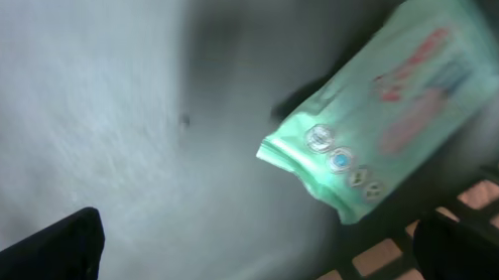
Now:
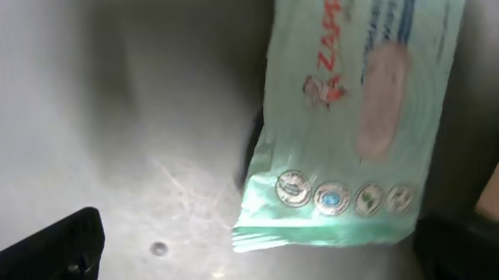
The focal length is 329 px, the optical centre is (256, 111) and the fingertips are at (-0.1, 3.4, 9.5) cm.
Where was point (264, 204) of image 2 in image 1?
[294, 136]
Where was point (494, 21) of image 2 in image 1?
[488, 125]
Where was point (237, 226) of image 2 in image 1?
[267, 138]
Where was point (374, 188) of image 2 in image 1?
[366, 173]
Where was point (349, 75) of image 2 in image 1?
[407, 91]
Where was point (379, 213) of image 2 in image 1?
[357, 191]
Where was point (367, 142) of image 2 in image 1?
[385, 140]
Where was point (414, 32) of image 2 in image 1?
[454, 96]
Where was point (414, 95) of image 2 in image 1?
[428, 132]
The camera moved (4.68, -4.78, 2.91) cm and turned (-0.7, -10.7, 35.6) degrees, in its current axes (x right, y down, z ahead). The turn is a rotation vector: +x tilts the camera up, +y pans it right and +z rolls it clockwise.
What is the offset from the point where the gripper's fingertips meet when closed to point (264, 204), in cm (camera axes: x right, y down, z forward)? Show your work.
Same point in image 1: (294, 136)
Lens distortion: small
Corrected for the turn = (294, 136) rotated by (0.7, 10.7, -35.6) degrees = (361, 86)
Shift in y = 86 - 204 = -118 px
Pixels from centre = 86 - 111 = -25 px
Depth = (focal length * move down - pixels from centre * move ahead) / shift = (329 * (-4.78) - (-25) * 2.91) / (-118) = (-1572.62 - (-72.75)) / (-118) = -1499.87 / (-118) = 12.7 cm
Right of the camera = (x - centre x) * depth / focal length = (264 - 256) * 12.7 / 329 = 0.3 cm
Down from the camera = (y - centre y) * depth / focal length = (204 - 111) * 12.7 / 329 = 3.6 cm
Offset = (right, down, depth) - fingertips = (0.3, 3.6, 12.7) - (-0.1, 3.4, 9.5) = (0.4, 0.2, 3.2) cm
If I closed now, would that point be between the fingertips? no
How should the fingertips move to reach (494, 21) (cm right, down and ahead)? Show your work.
Same point in image 1: (488, 125)
Lens distortion: small
Corrected for the turn = (488, 125) rotated by (0.7, 10.7, -35.6) degrees = (547, -58)
Shift in y = -58 - 21 = -79 px
Pixels from centre = -58 - 111 = -169 px
Depth = (focal length * move down - pixels from centre * move ahead) / shift = (329 * (-4.78) - (-169) * 2.91) / (-79) = (-1572.62 - (-491.79)) / (-79) = -1080.83 / (-79) = 13.7 cm
Right of the camera = (x - centre x) * depth / focal length = (494 - 256) * 13.7 / 329 = 9.9 cm
Down from the camera = (y - centre y) * depth / focal length = (21 - 111) * 13.7 / 329 = -3.7 cm
Offset = (right, down, depth) - fingertips = (9.9, -3.7, 13.7) - (-0.1, 3.4, 9.5) = (10.0, -7.1, 4.2) cm
If I closed now, would that point be between the fingertips? no
